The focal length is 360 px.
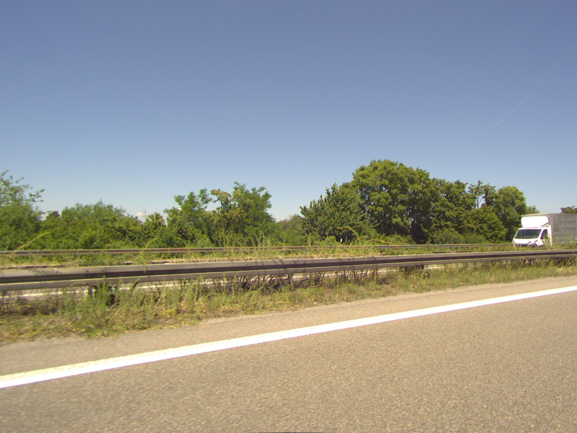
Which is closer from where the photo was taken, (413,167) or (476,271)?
(476,271)

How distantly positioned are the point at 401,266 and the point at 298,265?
3.76 metres

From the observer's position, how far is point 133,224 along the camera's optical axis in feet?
99.2

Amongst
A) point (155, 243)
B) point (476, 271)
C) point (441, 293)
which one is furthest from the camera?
point (155, 243)

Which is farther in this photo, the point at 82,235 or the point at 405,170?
the point at 405,170

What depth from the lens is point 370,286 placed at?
8.14m

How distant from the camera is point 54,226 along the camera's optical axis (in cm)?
2501

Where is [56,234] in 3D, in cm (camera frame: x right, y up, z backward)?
(-1592, -121, -2458)

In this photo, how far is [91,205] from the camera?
109 feet

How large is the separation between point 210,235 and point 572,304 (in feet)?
106

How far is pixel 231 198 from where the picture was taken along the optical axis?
1353 inches

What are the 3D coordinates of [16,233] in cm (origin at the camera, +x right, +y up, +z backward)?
(-1802, -106, -2377)

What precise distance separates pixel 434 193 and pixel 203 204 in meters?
31.7

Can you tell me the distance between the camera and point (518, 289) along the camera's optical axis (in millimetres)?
8407

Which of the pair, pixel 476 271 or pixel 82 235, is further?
pixel 82 235

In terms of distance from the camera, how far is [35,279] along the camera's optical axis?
5570mm

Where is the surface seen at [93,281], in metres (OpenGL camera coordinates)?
(-2.94, -0.94, -5.39)

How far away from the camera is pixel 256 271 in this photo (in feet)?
24.5

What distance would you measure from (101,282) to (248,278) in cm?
275

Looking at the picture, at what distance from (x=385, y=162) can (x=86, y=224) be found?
1217 inches

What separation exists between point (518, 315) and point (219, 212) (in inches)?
1233

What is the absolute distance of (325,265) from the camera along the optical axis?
27.2ft

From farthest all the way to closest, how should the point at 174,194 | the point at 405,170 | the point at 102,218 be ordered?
1. the point at 405,170
2. the point at 174,194
3. the point at 102,218
